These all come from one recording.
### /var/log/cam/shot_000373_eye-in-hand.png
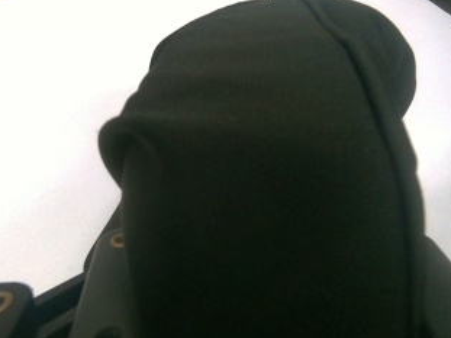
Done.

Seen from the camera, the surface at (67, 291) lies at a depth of 72 mm.
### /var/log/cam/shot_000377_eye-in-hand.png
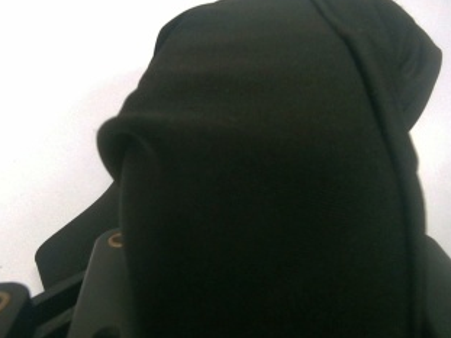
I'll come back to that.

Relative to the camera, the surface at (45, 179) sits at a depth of 128 mm.
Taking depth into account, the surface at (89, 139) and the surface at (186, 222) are 94 mm apart.
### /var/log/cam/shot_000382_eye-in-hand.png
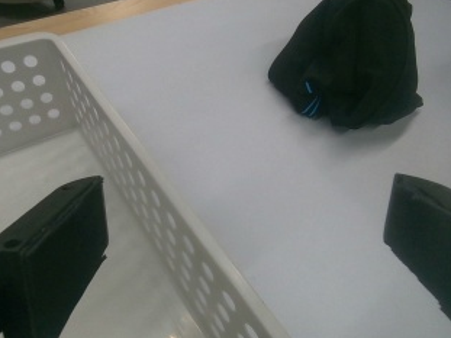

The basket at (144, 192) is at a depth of 171 mm.
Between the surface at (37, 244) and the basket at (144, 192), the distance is 111 mm.
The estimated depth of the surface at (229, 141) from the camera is 282 mm.
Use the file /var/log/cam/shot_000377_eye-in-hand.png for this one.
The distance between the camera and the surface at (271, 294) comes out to 60 mm.
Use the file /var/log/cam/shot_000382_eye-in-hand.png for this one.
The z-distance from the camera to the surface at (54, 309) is 65 mm.
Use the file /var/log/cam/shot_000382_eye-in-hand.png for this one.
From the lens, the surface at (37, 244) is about 60 mm away.
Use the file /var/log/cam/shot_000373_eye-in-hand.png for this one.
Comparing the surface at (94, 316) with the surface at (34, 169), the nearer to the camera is the surface at (94, 316).
